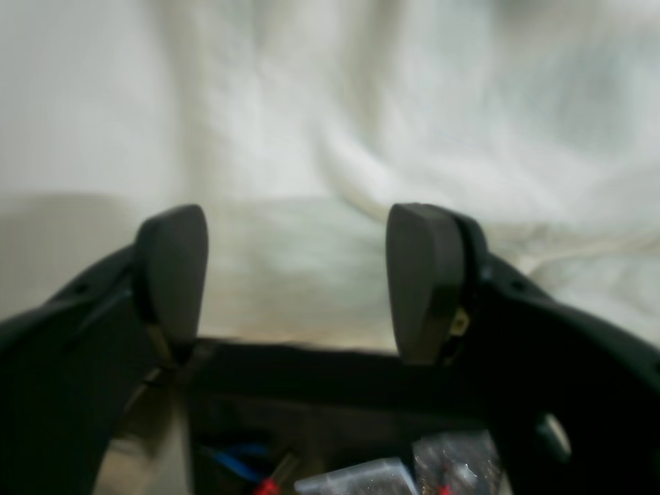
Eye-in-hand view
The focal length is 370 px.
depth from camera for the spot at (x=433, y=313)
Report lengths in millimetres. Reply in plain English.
Maybe 83 mm.
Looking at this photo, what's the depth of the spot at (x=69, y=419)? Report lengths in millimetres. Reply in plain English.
Roughly 65 mm from the viewpoint.
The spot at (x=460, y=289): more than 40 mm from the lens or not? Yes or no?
yes
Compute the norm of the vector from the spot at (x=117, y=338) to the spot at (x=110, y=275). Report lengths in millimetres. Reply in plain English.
The distance is about 14 mm.
